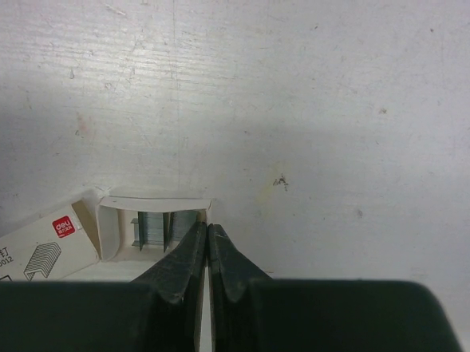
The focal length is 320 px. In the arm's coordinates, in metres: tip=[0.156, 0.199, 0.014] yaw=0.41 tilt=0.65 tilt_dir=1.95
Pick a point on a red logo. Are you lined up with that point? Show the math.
Red logo: pixel (63, 225)
Spot straight below the gripper: (206, 223)
Error right in the image: about -0.068 m
Error up in the image: about 0.001 m
Image right, in the arm's axes = (cos(yaw), sin(yaw)) = (cos(0.41), sin(0.41)) = (0.917, 0.399)
Image up, in the arm's axes = (-sin(yaw), cos(yaw)) = (-0.399, 0.917)
Move = error right * image right + error up * image up = -0.068 * (0.917, 0.399) + 0.001 * (-0.399, 0.917) = (-0.063, -0.026) m
Target = tip + move = (0.156, 0.199) + (-0.063, -0.026) = (0.093, 0.173) m
Distance to move = sqrt((-0.063)^2 + (-0.026)^2) = 0.068 m
Lined up (within 0.02 m)? 0.068 >= 0.02, so no
